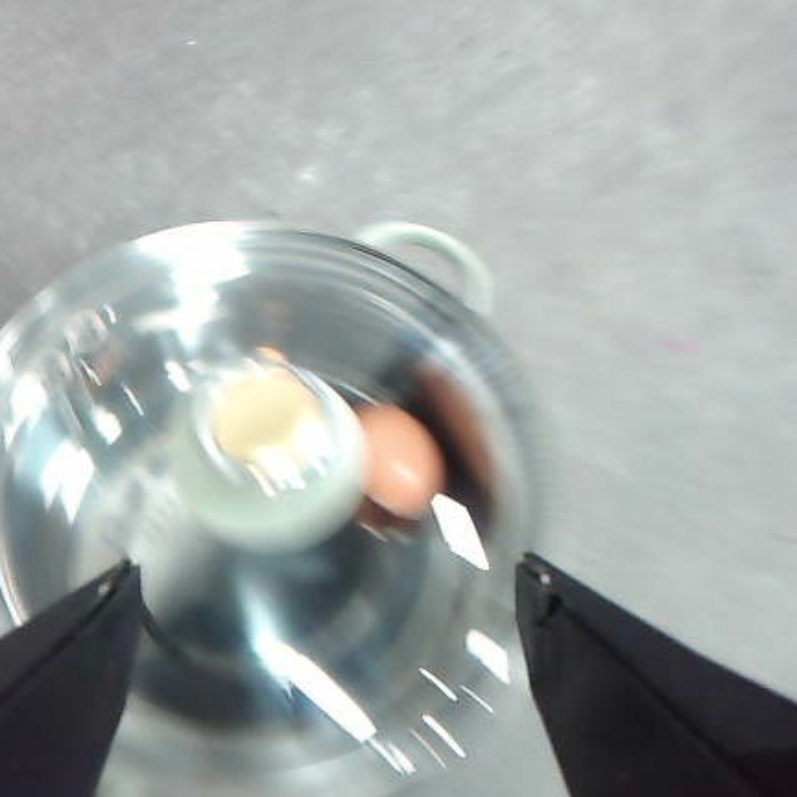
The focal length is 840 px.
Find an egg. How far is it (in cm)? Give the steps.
Location: (403, 460)
Edge pixels: (398, 406), (408, 518)
Span in the image = √((408 - 398)² + (518 - 406)²) = 112 px
Actual span ≈ 5.6 cm
Distance = focal length × actual span / span in the image = 840 × 5.6 / 112 = 42.0 cm
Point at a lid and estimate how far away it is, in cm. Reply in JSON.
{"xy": [251, 410], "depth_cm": 28.3}
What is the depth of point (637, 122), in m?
0.61
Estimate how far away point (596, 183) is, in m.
0.58
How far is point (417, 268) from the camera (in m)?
0.38
